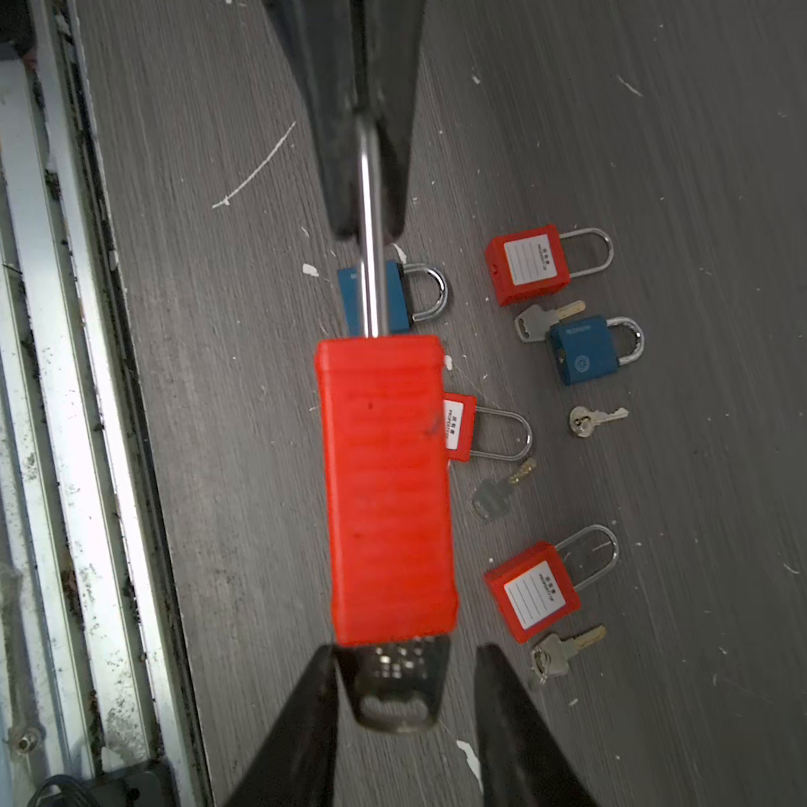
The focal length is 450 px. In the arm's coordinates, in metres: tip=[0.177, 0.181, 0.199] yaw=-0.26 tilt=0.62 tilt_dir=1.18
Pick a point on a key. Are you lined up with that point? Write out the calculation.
Key: pixel (395, 699)
Going straight down, the gripper lands at: (406, 665)
Error right in the image ~ -0.003 m
Error up in the image ~ -0.002 m
Image right, in the arm's axes = (cos(yaw), sin(yaw)) = (cos(-0.26), sin(-0.26)) = (0.966, -0.257)
Image up, in the arm's axes = (-sin(yaw), cos(yaw)) = (0.257, 0.966)
Move = error right * image right + error up * image up = -0.003 * (0.966, -0.257) + (-0.002) * (0.257, 0.966) = (-0.003, -0.001) m
Goal = tip + move = (0.177, 0.181) + (-0.003, -0.001) = (0.174, 0.180) m
Distance to move = sqrt((-0.003)**2 + (-0.001)**2) = 0.003 m
Lined up (within 0.02 m)? 0.003 < 0.02, so yes
